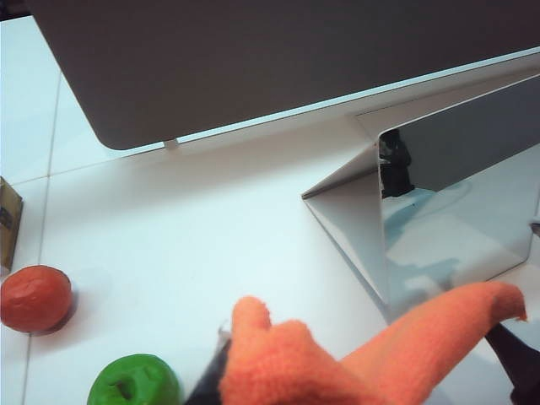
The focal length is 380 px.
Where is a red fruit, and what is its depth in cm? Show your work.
Pixel: (36, 294)
Endpoints: (35, 266), (35, 331)
Span in the image = 331 − 266 = 65 px
Real span ≈ 7.1 cm
Distance = focal length × real span ÷ span in the image = 380 × 7.1 ÷ 65 = 41.5 cm
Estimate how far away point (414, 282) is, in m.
0.43
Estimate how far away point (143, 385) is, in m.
0.34
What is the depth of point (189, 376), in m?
0.41
